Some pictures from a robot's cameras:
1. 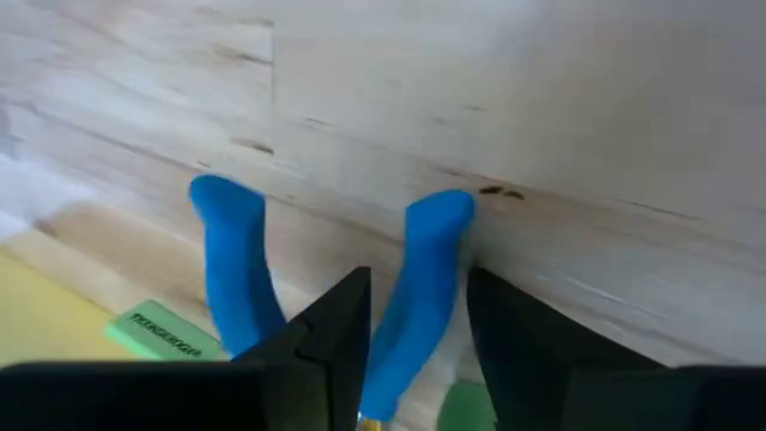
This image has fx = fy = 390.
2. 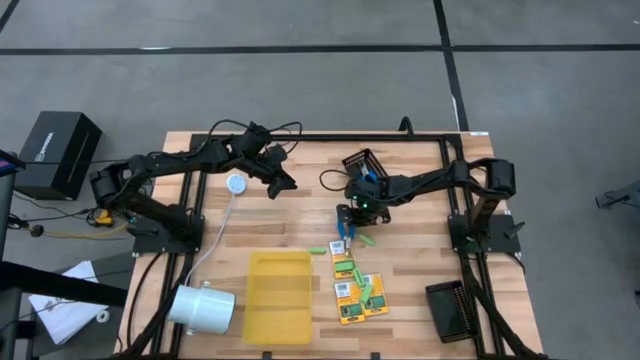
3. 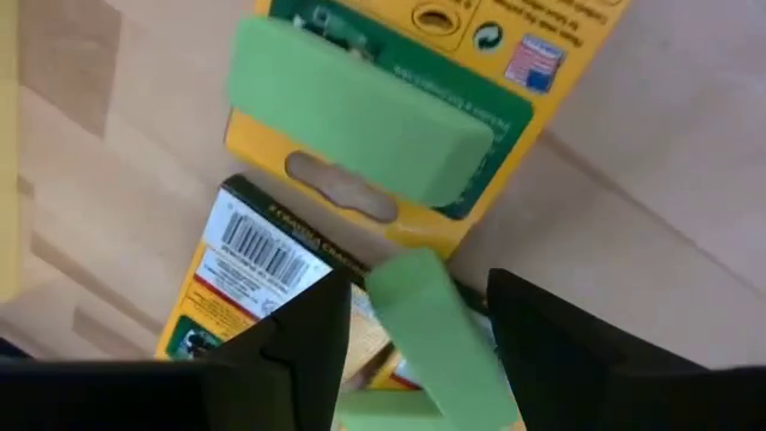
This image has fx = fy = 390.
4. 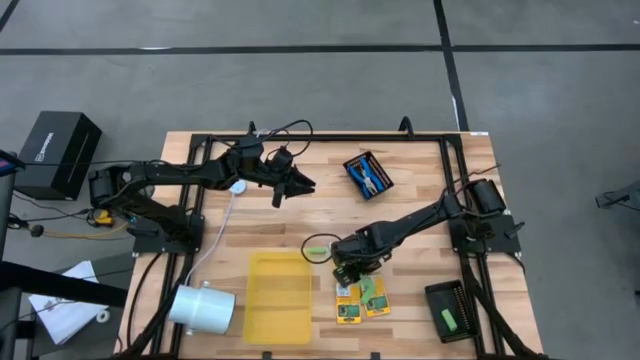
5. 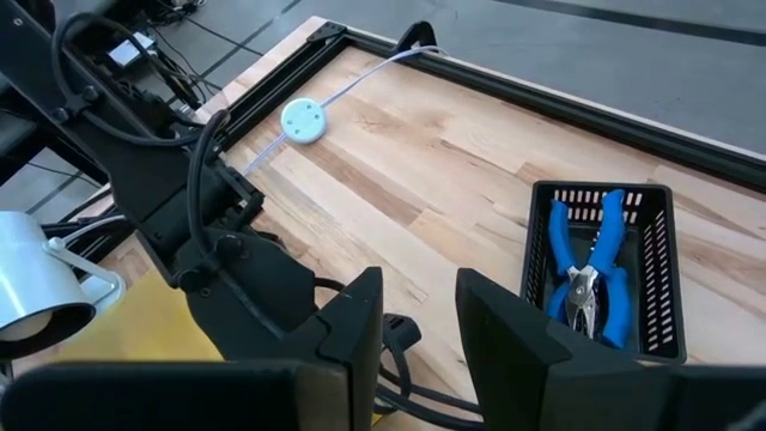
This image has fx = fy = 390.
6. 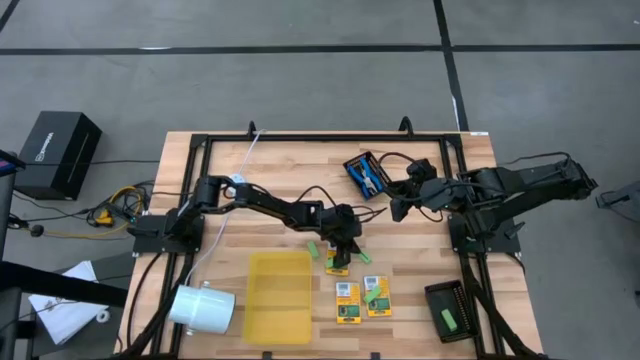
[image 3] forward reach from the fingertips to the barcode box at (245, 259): 0.7 inches.
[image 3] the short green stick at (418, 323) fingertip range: 0.4 inches.
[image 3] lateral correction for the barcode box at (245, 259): Left.
